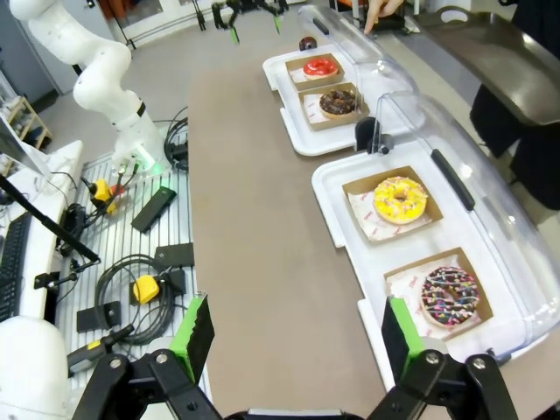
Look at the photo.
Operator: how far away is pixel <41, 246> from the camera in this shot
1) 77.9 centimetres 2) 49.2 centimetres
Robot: 1
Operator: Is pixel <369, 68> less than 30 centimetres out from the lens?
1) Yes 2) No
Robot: 2
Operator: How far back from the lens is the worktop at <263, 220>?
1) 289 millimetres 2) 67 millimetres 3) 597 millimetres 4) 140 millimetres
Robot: 3
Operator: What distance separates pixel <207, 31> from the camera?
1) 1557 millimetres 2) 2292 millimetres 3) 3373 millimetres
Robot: 3
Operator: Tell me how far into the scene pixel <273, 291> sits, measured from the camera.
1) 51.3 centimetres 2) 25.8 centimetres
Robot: 1
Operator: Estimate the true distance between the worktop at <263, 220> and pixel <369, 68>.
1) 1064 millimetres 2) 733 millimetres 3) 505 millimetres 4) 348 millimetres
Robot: 4
